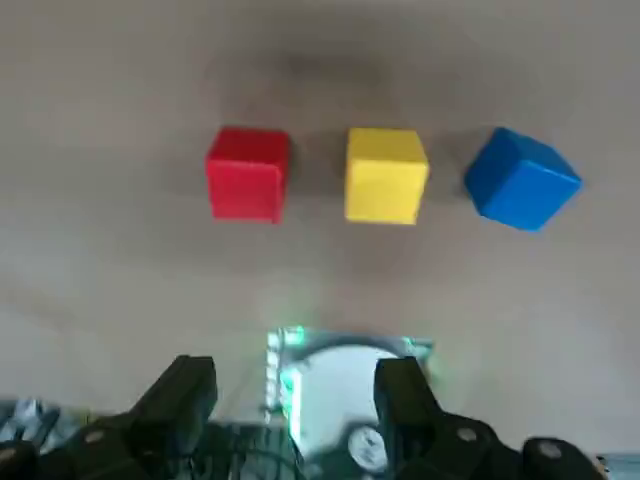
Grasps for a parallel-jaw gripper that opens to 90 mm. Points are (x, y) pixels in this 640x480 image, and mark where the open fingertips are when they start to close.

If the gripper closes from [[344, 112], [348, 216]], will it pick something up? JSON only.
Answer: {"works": true}

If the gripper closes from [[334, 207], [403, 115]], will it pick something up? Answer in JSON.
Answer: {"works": true}

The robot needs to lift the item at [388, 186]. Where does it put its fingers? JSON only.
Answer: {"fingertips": [[330, 167], [430, 172]]}

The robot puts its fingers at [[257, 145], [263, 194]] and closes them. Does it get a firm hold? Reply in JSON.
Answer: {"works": false, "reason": "too_narrow"}

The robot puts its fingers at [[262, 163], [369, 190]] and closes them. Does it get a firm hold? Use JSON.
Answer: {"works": false, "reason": "finger_hits_object"}

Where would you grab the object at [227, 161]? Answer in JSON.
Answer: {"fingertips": [[203, 165], [300, 174]]}

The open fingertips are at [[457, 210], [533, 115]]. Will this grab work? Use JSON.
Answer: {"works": true}

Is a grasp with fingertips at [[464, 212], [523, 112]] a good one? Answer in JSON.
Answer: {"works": true}

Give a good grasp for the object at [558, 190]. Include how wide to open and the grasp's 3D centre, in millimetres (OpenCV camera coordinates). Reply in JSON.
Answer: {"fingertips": [[455, 200], [578, 152]], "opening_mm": 88, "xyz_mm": [141, -49, 283]}

